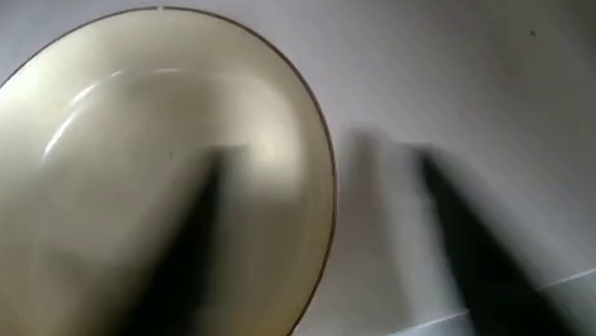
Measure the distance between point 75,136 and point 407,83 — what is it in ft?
0.418

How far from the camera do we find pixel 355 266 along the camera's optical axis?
149 mm

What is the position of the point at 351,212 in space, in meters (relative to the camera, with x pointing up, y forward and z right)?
(-0.016, 0.153, 0.020)

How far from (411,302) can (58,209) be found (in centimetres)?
12.9

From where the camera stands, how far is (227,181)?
143mm

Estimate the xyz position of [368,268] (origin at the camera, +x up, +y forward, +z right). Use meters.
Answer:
(-0.036, 0.149, 0.025)

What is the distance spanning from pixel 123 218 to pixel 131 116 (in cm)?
3.7

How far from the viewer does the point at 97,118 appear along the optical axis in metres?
0.151

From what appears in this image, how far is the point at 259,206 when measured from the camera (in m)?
0.141

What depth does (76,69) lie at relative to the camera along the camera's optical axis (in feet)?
0.487

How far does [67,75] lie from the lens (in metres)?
0.149

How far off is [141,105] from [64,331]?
0.080m

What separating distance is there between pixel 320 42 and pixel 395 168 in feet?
0.204

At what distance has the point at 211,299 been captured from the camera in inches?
5.36

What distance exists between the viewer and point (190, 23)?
0.459 feet

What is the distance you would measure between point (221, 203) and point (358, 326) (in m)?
0.065

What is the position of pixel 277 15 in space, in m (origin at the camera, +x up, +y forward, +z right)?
(0.067, 0.182, -0.009)

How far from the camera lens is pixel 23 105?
0.146m
